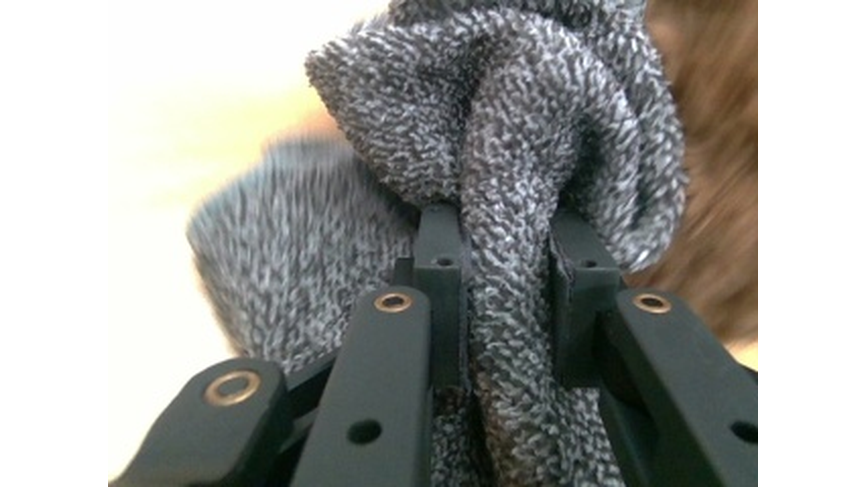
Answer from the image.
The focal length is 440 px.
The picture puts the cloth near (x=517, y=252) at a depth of 8.9 centimetres.
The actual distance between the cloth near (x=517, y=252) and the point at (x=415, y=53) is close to 4.9 centimetres.
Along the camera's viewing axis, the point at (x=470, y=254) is 9.2 centimetres out.
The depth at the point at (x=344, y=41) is 10.1 centimetres.
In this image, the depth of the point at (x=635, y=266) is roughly 9.9 centimetres.
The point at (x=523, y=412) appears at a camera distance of 8.5 centimetres.
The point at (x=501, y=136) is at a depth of 9.1 centimetres.
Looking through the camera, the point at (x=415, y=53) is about 9.7 centimetres away.
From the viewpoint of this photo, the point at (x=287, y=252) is 11.6 centimetres away.
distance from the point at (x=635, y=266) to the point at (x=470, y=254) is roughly 4.0 centimetres
